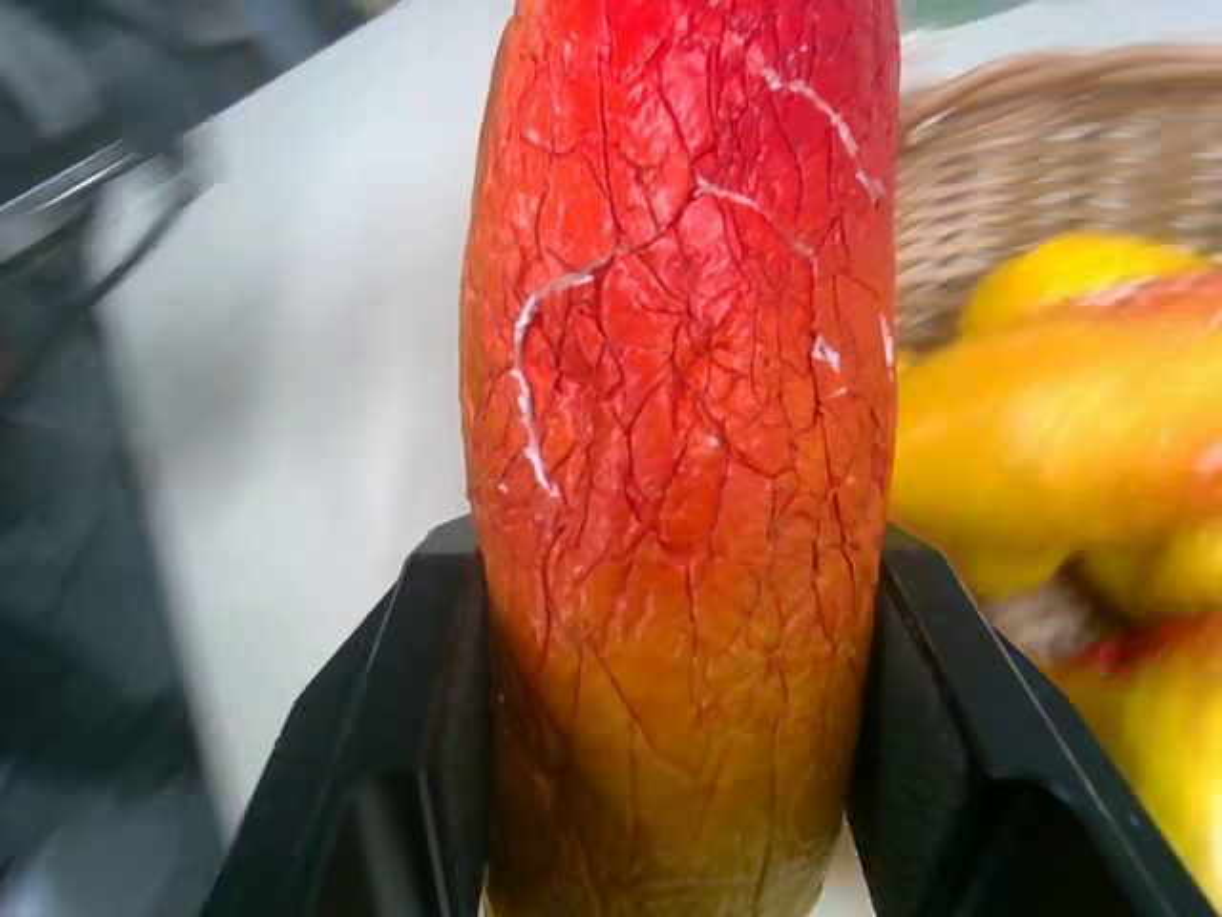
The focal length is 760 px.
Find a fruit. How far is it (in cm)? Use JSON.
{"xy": [680, 266], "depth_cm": 6.2}
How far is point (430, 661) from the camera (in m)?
0.060
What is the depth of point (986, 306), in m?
0.217
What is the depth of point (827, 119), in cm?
6.7
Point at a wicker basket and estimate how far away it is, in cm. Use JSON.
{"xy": [1033, 148], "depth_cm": 21.4}
